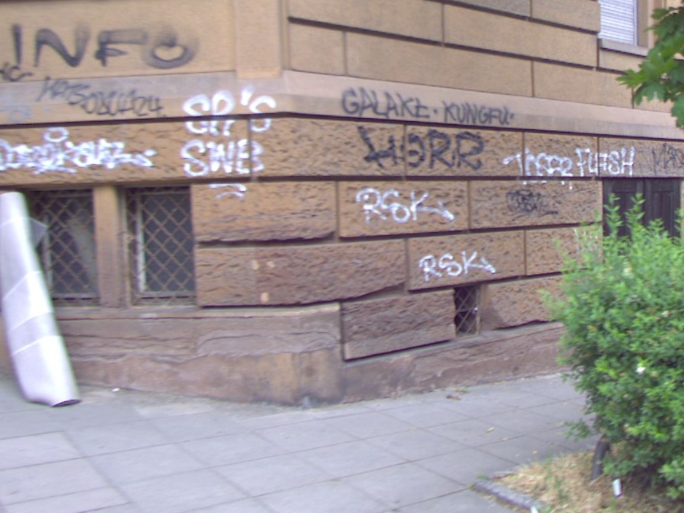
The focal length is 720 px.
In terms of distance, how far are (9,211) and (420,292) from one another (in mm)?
3122

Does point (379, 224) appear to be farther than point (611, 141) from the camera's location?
No

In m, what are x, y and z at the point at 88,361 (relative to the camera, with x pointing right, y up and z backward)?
(-1.86, -0.75, -5.64)

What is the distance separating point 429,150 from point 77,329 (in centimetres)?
301

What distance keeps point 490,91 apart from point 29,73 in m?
3.71

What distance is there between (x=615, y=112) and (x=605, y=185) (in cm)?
74

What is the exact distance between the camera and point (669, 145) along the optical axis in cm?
784

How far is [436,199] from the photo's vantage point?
5.99 m

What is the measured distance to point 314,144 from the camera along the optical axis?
5.28 metres

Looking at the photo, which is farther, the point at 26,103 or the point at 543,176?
the point at 543,176

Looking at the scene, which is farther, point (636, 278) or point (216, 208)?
point (216, 208)

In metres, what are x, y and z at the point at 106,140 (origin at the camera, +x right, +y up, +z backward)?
(-1.70, 0.82, -5.49)

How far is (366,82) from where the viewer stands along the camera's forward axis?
18.3ft

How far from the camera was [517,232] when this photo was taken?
6.52 metres

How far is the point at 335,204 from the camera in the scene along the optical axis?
5.43 m

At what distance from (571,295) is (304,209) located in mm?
2371

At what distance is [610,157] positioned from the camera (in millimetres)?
7259

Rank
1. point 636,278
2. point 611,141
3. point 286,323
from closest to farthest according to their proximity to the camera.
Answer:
point 636,278 → point 286,323 → point 611,141

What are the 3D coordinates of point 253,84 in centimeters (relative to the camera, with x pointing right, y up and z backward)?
(-61, 118, -525)

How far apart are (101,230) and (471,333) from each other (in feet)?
10.3

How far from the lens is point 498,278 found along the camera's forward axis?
6.49 m

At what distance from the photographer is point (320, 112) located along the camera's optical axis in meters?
5.38

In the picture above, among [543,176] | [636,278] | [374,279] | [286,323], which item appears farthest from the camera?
[543,176]
